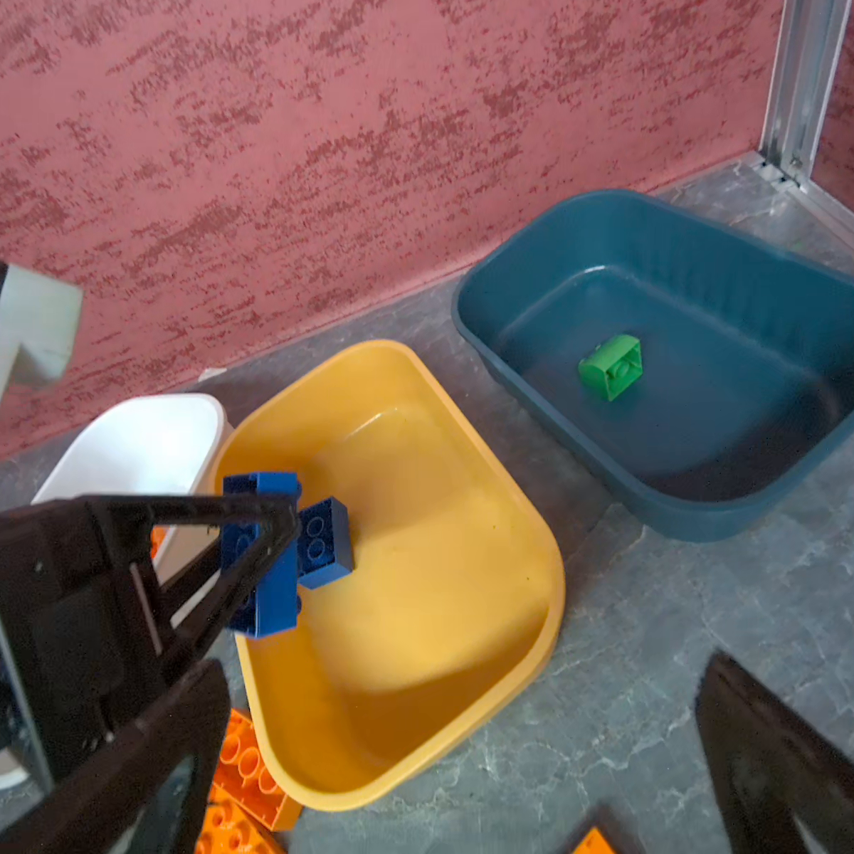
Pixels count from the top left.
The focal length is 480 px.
Moving sideways at a steady speed, the teal container at column 775, row 348 would exit the picture quickest by heading which way, left or right? -> right
Should the operator aim the camera further right or left to push the teal container at column 775, row 348 out of the frame sooner? -> left
Reading the picture downward from its upper edge, which comes last, the orange brick at column 244, row 778 or the blue lego at column 324, row 538? -> the orange brick
